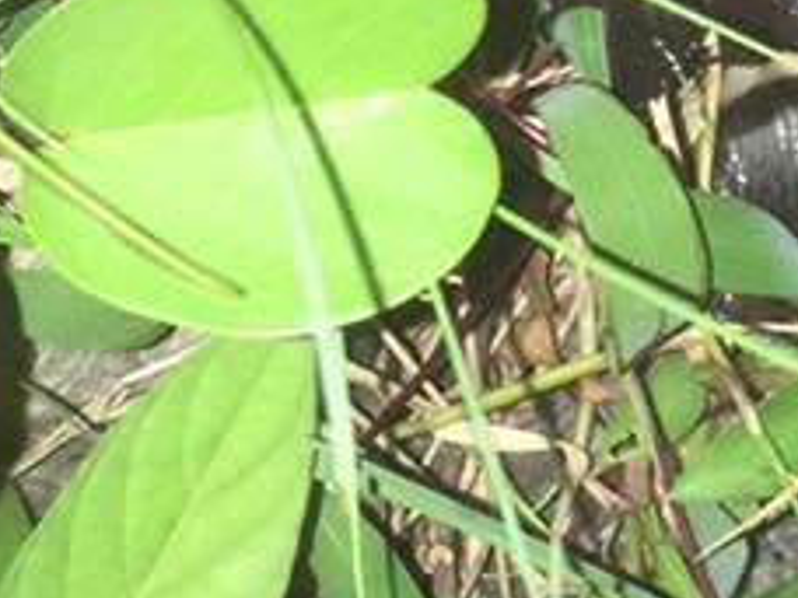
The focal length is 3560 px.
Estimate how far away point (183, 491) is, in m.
0.401
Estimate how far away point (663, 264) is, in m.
0.419
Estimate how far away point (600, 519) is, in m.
0.441
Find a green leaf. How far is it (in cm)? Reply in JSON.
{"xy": [260, 127], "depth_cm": 38.4}
